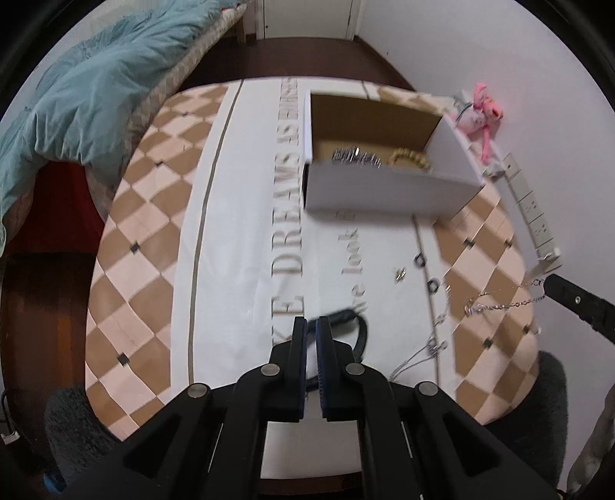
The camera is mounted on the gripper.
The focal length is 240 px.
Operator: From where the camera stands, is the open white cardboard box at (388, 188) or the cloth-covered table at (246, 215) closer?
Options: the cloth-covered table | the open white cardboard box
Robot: the open white cardboard box
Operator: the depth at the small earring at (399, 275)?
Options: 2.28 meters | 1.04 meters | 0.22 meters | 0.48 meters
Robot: 0.22 meters
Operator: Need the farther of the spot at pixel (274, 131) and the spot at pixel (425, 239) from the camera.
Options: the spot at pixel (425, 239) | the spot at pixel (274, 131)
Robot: the spot at pixel (274, 131)
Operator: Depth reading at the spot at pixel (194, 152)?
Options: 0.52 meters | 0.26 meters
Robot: 0.26 meters
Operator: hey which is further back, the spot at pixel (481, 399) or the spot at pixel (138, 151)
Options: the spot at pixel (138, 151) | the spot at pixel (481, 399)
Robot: the spot at pixel (138, 151)
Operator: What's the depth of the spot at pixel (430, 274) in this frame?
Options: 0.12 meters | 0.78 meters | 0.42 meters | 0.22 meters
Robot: 0.22 meters
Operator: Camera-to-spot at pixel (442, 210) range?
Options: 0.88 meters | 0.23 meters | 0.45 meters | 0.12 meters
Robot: 0.23 meters
